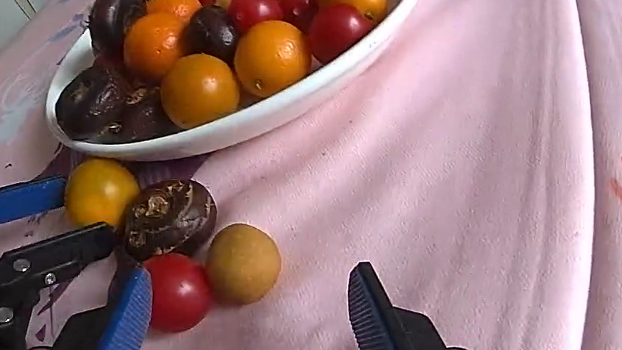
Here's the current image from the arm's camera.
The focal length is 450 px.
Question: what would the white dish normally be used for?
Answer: It's normally used for holding or serving food such as fruit.

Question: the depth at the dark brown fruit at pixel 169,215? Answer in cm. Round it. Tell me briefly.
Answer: Around 18 cm.

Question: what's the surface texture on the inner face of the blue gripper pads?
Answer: Fine parallel ridges

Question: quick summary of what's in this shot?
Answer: A white dish full of orange, red and dark brown produce sits on a pink cloth, with a few more pieces lying beside it near the gripper jaws.

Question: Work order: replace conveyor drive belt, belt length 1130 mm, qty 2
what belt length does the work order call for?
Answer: The work order calls for a belt length of 1130 mm.

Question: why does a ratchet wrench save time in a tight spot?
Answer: It lets you swing the handle back and forth without taking the socket off the fastener.

